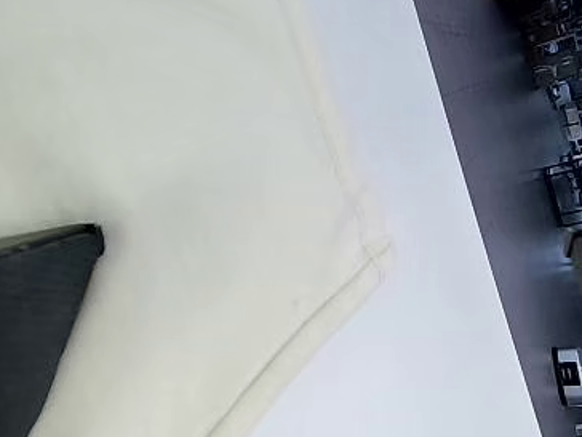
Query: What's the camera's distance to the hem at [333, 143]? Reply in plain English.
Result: I'd estimate 0.187 m.
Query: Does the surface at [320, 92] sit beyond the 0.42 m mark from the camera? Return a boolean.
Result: False
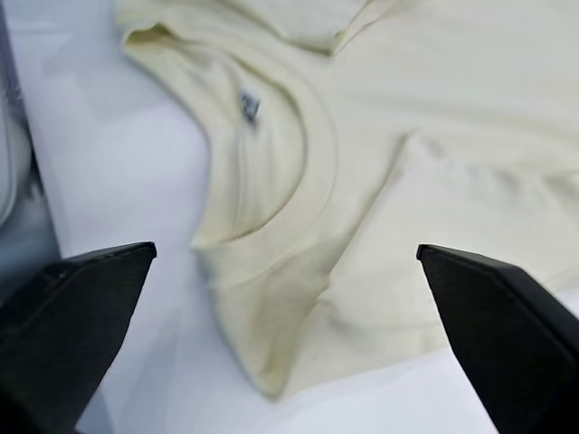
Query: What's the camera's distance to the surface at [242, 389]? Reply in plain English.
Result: I'd estimate 0.134 m.
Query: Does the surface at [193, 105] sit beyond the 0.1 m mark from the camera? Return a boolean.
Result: True
